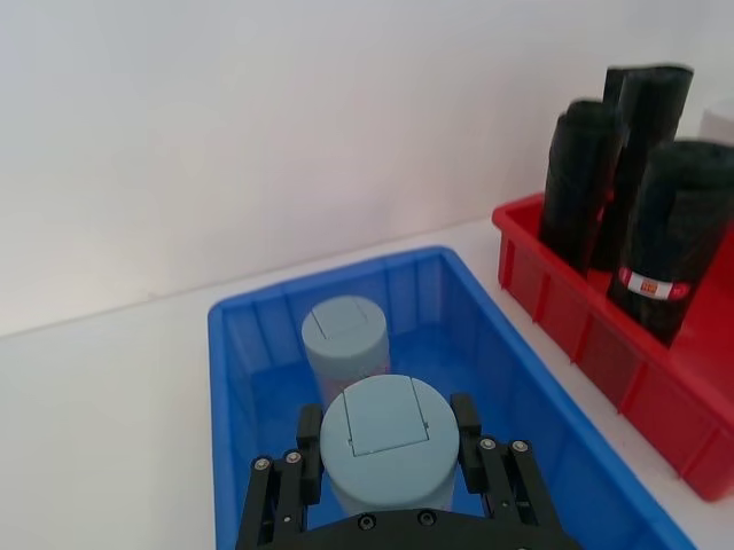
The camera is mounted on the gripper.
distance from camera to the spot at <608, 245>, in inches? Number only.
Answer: 15.1
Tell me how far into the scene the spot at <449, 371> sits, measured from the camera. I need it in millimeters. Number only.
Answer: 320
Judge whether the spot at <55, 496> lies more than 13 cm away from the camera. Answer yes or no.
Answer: yes
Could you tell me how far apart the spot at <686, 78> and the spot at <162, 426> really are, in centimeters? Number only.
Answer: 43.3
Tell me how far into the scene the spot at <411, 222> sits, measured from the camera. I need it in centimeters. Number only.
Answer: 46.4
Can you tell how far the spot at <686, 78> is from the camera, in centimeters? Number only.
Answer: 30.8
